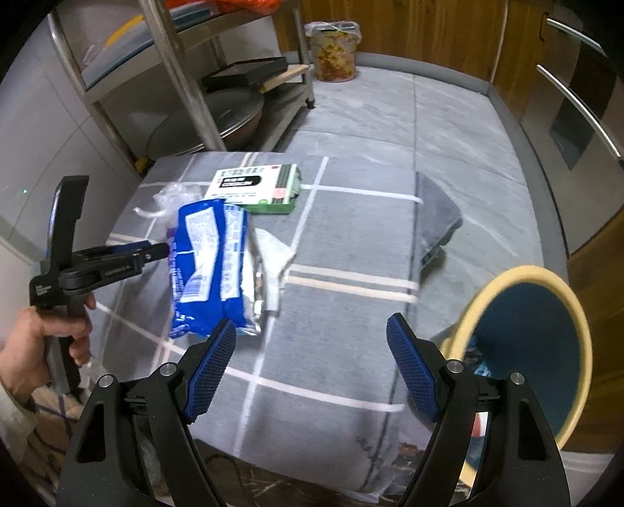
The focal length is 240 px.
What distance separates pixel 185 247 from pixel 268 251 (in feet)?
0.329

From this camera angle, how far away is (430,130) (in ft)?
2.296

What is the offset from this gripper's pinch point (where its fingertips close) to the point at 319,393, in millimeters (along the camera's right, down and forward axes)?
(5, 92, 73)

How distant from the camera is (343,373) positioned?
20.9cm

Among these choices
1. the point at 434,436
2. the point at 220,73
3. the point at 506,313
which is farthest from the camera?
the point at 220,73

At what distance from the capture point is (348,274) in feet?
0.833

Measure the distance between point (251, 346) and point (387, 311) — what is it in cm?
14.4

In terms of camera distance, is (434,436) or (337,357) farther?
(337,357)

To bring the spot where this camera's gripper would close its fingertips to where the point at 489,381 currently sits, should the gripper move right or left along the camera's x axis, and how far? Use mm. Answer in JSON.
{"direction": "right", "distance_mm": 66}

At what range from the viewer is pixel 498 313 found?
0.265m

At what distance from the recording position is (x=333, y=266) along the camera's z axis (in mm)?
261

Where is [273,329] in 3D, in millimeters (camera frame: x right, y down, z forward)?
(-40, 74, 237)

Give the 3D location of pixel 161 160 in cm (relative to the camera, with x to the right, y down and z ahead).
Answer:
(-32.2, -20.6, 40.6)

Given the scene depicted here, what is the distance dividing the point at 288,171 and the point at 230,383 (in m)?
0.270

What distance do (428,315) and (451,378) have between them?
16.93 inches

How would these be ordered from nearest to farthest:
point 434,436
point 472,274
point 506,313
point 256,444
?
point 434,436 → point 256,444 → point 506,313 → point 472,274

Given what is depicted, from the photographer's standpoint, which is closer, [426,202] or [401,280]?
[401,280]

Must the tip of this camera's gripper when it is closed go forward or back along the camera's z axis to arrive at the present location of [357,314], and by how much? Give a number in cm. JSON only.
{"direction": "forward", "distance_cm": 10.4}

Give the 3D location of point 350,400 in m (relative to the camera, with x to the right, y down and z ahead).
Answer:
(0.036, 0.134, 0.196)

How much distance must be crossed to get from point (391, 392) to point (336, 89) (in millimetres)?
1114

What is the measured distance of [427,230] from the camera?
1.126 ft

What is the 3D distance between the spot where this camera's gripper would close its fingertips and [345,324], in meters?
0.110

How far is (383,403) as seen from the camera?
0.189 meters

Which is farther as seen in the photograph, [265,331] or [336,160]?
[336,160]

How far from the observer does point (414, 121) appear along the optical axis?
72.6 centimetres

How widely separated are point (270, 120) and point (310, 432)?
2.338 ft

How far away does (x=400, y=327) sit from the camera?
99 millimetres
